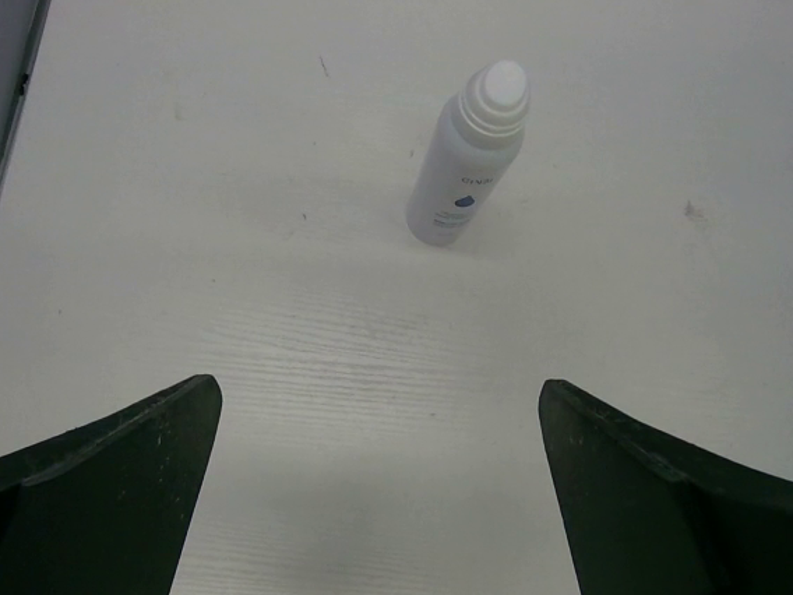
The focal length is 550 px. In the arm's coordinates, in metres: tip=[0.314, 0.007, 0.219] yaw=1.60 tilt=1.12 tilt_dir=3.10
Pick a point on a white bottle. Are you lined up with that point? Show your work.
White bottle: at (478, 137)
Where the gripper would land if lowered straight down: (346, 427)
Offset right in the image: about 0.050 m
Offset up in the image: about 0.123 m
Image right, in the arm's axes = (cos(yaw), sin(yaw)) = (cos(1.60), sin(1.60)) = (-0.029, 1.000)
Image up, in the arm's axes = (-sin(yaw), cos(yaw)) = (-1.000, -0.029)
Move = offset right * image right + offset up * image up = 0.050 * (-0.029, 1.000) + 0.123 * (-1.000, -0.029) = (-0.124, 0.046) m
Goal = tip + move = (0.314, 0.007) + (-0.124, 0.046) = (0.190, 0.053) m
Length of the move = sqrt((-0.124)^2 + 0.046^2) = 0.132 m
Lined up (within 0.02 m)? 0.132 >= 0.02, so no
